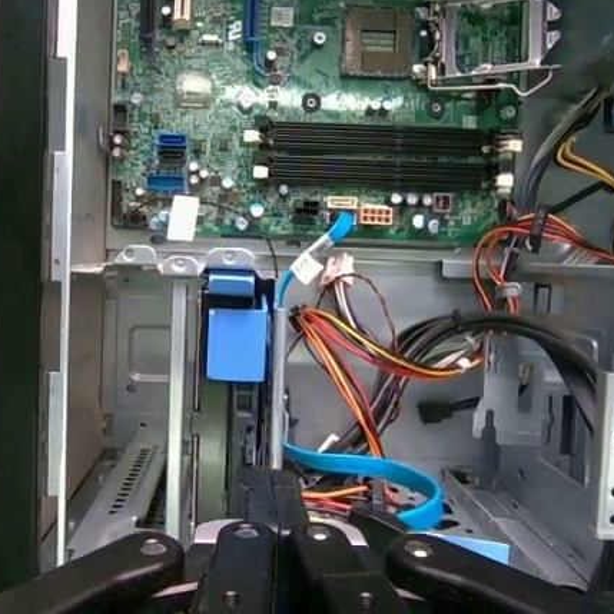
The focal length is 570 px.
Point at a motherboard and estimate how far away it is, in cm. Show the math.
Pixel: (284, 99)
Opposite edges: (114, 73), (513, 87)
Size in the image = √((513 - 114)² + (87 - 73)²) = 399 px
Real size ≈ 23.7 cm
Depth = focal length · real size / size in the image = 570 · 23.7 / 399 = 33.9 cm
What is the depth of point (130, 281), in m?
0.366
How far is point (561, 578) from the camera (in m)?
0.244
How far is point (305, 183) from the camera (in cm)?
34.4
